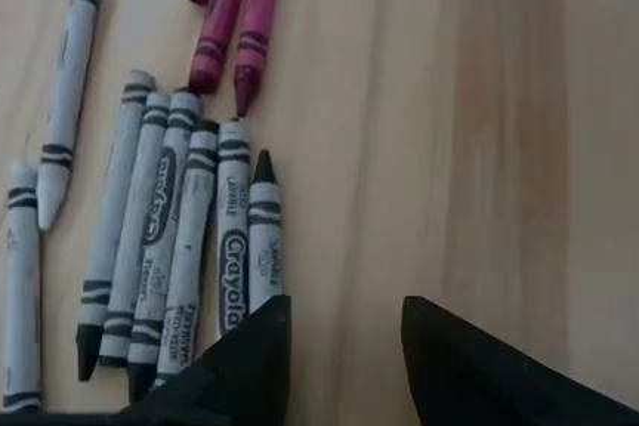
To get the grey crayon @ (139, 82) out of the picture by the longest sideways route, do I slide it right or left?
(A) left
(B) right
(B) right
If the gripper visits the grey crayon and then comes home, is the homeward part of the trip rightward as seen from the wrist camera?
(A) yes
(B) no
(A) yes
